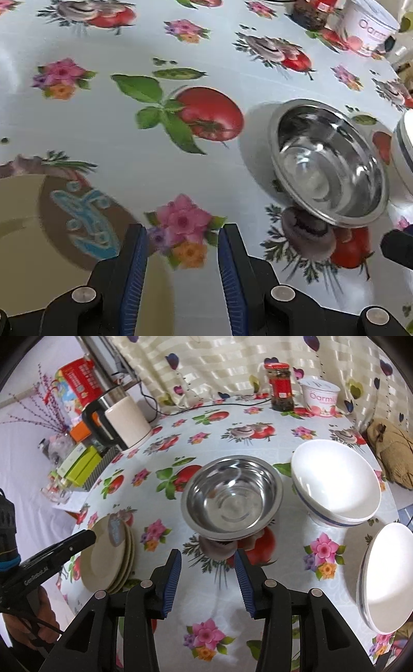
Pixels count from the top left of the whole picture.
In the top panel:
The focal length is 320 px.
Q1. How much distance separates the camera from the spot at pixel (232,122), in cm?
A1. 29.6 cm.

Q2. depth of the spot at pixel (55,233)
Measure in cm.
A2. 16.7 cm.

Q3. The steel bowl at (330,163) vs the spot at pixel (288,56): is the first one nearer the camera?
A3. Yes.

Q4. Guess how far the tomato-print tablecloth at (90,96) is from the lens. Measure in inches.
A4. 10.3 in.

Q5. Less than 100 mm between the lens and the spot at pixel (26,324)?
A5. Yes.

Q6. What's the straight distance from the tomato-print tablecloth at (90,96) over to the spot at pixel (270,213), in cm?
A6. 18.4 cm.

